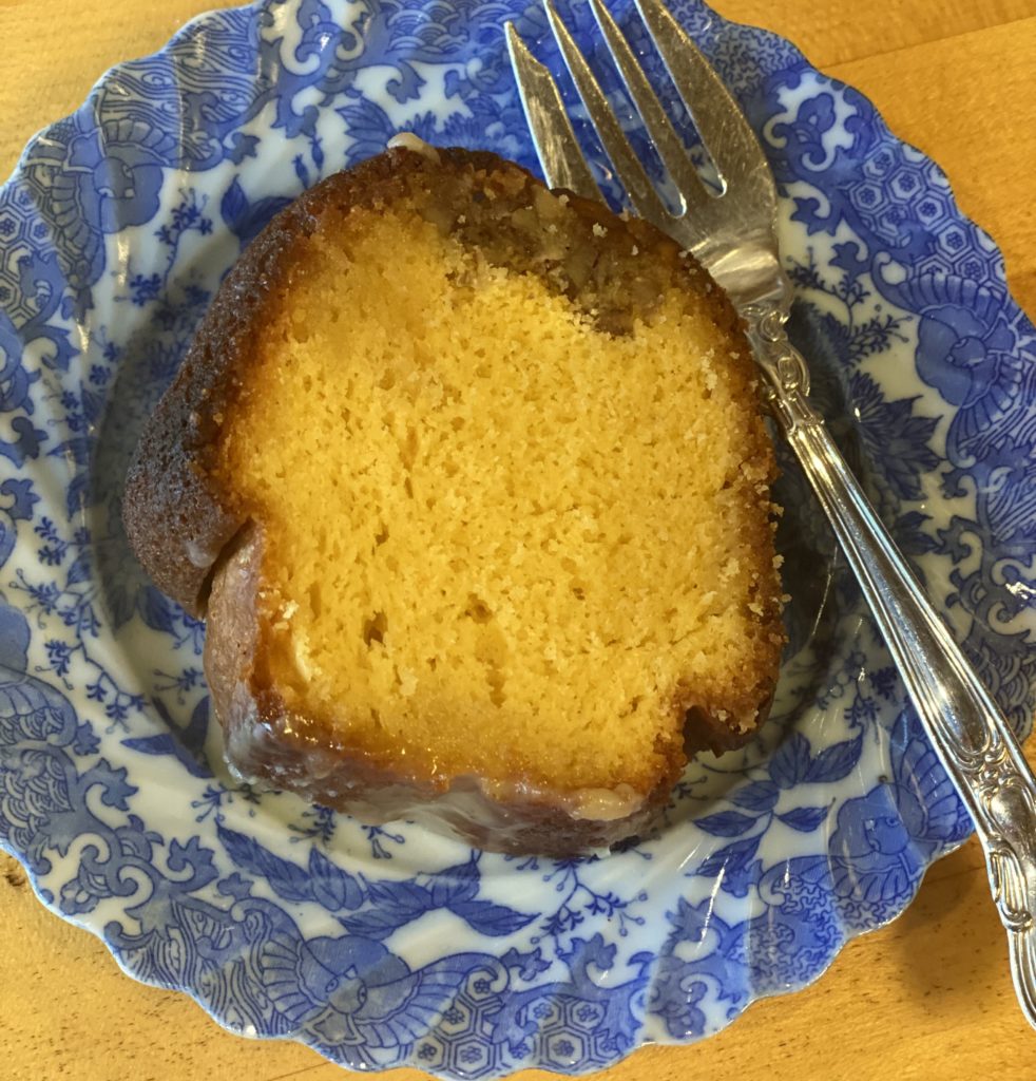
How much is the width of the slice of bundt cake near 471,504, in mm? around 73 millimetres
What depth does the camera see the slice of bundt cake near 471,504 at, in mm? around 174 millimetres
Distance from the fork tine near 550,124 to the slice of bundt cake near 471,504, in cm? around 5.9 centimetres
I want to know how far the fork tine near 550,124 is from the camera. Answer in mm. around 196 millimetres
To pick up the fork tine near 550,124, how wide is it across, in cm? around 0.6 centimetres
